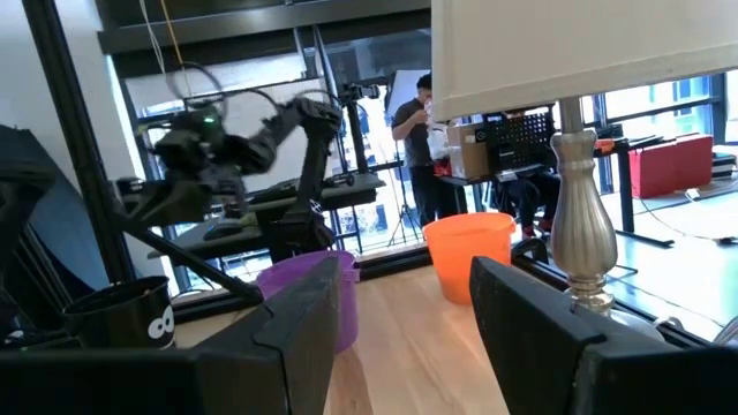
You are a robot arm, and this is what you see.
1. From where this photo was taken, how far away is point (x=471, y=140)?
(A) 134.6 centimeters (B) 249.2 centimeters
B
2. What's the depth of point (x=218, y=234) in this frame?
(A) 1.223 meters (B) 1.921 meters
A
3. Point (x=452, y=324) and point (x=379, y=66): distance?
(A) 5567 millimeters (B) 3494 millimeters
B
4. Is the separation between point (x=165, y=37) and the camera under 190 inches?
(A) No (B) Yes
B
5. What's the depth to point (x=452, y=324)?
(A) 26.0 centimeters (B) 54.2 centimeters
B
